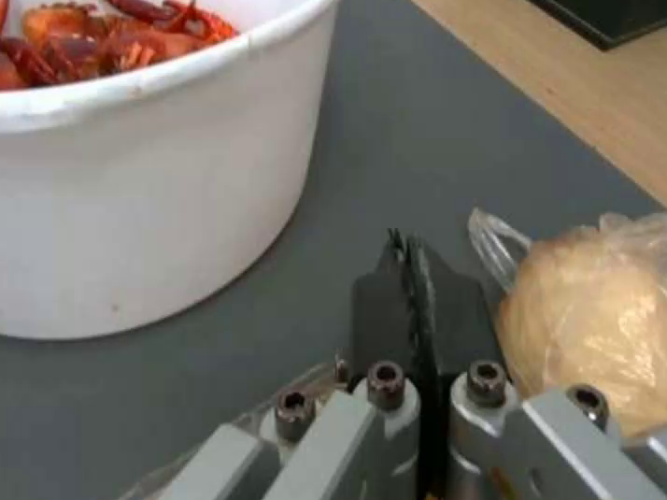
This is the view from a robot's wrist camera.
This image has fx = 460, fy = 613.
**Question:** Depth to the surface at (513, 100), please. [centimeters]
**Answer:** 30.9 cm

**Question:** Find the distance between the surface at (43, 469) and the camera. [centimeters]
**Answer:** 15.9 cm

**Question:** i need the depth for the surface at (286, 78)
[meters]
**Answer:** 0.163 m

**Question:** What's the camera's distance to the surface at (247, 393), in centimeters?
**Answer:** 17.7 cm

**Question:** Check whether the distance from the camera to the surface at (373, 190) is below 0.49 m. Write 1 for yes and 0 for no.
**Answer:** 1

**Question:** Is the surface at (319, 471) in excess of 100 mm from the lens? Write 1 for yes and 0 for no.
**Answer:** 0

